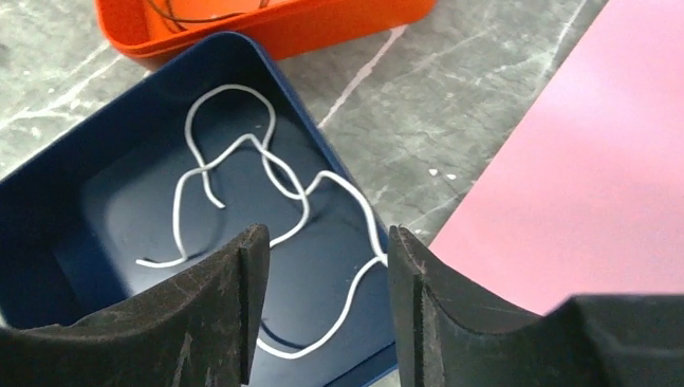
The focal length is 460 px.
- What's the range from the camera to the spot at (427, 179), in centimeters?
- Depth: 26.7 cm.
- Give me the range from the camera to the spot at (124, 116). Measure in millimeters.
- 246 mm from the camera.
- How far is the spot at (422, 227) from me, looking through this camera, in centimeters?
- It's 26.5 cm away.
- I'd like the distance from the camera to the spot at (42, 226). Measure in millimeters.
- Somewhere near 287 mm.
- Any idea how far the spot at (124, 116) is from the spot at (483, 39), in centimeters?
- Roughly 20.8 cm.
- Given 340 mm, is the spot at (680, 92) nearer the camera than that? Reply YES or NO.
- YES
